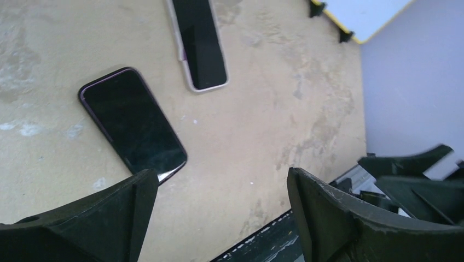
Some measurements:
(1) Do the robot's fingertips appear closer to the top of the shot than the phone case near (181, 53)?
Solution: No
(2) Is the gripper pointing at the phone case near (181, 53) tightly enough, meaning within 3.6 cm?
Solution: No
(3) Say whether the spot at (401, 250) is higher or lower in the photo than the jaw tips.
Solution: Lower
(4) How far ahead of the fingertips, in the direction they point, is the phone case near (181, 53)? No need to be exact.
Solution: 0.22 m
